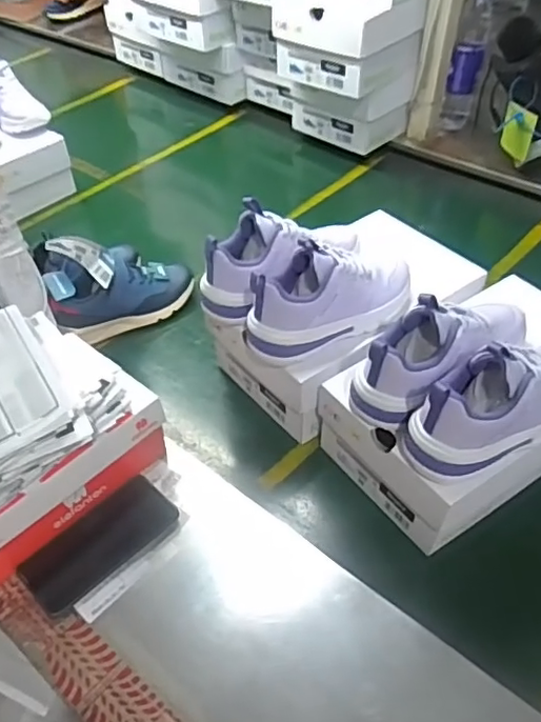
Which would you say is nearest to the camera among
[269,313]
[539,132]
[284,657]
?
[284,657]

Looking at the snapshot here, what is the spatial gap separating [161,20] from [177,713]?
127.1 cm

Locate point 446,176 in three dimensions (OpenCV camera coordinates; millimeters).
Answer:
(326, -334, 1201)

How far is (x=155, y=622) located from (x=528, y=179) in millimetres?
1007

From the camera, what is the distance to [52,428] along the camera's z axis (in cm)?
50.1

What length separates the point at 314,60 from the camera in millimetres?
1088

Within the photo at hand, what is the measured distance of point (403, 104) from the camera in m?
1.171

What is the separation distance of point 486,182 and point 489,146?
0.065 meters

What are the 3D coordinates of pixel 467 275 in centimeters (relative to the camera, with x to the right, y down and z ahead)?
(23.5, -9.6, 75.5)

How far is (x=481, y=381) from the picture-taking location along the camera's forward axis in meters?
0.548

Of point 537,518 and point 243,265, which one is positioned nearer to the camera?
point 243,265

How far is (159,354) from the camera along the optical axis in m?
0.840

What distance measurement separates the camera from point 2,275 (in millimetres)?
608

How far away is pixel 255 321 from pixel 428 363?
0.183m

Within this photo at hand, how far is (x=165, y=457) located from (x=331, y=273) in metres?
0.273

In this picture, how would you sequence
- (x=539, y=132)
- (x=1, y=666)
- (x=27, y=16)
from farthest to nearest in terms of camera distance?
(x=27, y=16)
(x=539, y=132)
(x=1, y=666)

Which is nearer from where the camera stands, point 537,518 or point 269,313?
point 269,313

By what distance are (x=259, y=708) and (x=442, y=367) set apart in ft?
1.134

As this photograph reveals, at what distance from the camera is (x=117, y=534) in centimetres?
68.2

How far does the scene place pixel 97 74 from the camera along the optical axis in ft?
6.990

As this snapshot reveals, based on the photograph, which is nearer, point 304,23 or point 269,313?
point 269,313

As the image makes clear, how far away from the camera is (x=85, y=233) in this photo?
1161mm

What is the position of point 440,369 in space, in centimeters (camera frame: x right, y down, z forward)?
(15.3, 1.3, 55.5)
